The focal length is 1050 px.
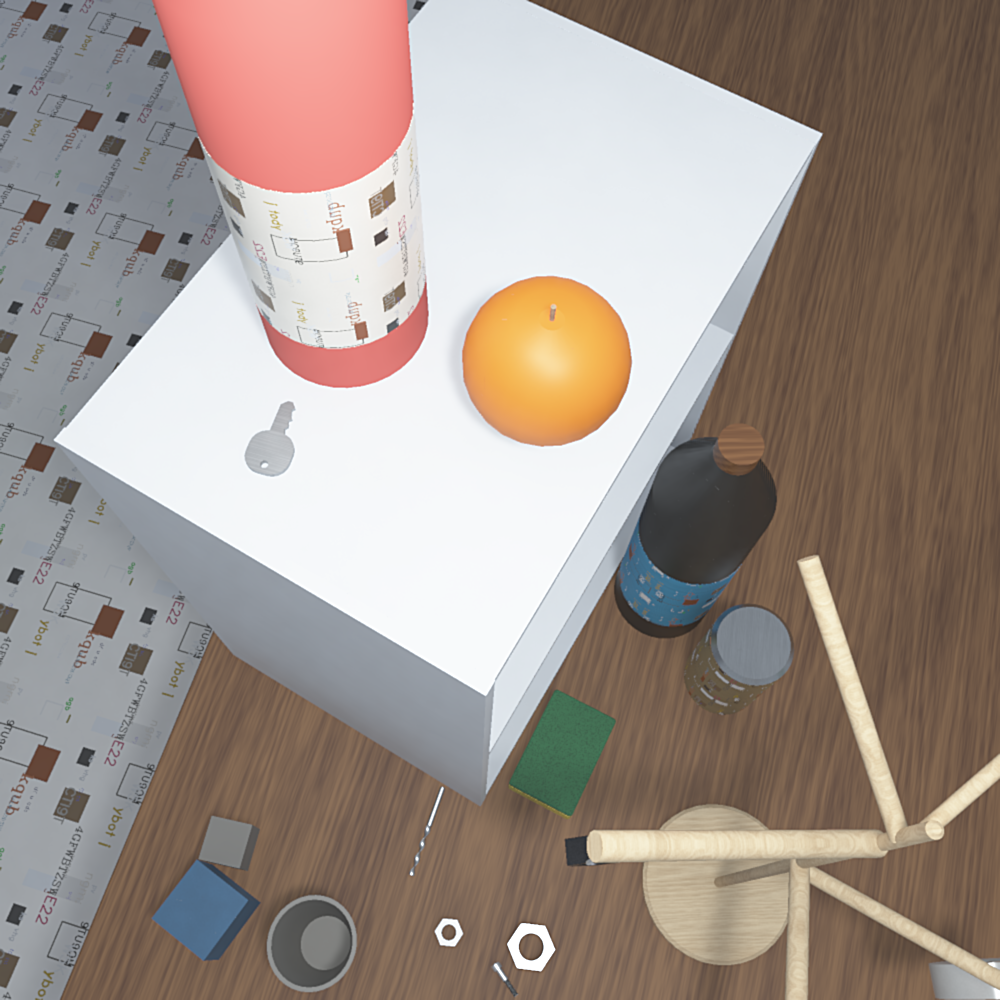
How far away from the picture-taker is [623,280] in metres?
0.579

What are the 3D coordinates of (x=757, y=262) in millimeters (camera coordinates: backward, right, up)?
(-732, 180, 166)

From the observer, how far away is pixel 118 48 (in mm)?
2175

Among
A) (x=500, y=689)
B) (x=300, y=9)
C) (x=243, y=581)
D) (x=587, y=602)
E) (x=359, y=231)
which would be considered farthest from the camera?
(x=587, y=602)

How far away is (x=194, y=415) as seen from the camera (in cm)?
54.1

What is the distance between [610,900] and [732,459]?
15.93 inches

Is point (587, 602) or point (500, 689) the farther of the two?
point (587, 602)

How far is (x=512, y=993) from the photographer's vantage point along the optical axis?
0.826 metres

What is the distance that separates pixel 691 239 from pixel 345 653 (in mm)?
306

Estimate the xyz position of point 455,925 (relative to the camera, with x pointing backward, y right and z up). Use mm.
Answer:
(-840, -36, -341)

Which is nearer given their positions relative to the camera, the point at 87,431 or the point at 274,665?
the point at 87,431

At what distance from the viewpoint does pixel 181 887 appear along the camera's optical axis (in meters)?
0.807

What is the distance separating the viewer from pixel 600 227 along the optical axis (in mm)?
593

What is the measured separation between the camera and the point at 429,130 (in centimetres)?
61.7

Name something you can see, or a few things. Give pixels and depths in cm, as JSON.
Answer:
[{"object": "bottle", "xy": [695, 531], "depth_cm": 72.7}, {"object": "can", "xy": [738, 659], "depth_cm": 81.5}]

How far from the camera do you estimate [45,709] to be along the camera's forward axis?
164.5 cm

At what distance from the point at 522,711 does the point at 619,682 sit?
0.300ft

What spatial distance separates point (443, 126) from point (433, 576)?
27.9 cm
